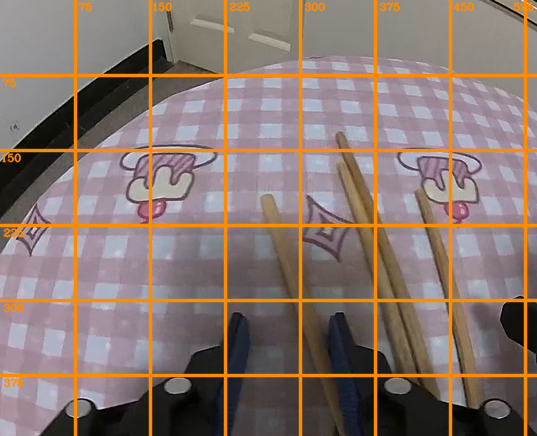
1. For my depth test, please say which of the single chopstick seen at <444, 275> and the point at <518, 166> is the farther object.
the point at <518, 166>
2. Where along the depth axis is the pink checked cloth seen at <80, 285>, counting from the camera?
around 0.135 metres
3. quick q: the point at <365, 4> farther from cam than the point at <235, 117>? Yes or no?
yes
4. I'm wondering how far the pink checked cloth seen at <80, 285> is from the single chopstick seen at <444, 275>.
around 0.165 metres
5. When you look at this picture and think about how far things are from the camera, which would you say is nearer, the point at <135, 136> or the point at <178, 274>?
the point at <178, 274>
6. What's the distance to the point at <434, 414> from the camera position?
around 0.062 metres
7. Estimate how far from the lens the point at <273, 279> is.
around 0.137 metres
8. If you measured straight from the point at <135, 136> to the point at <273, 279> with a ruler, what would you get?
around 0.121 metres
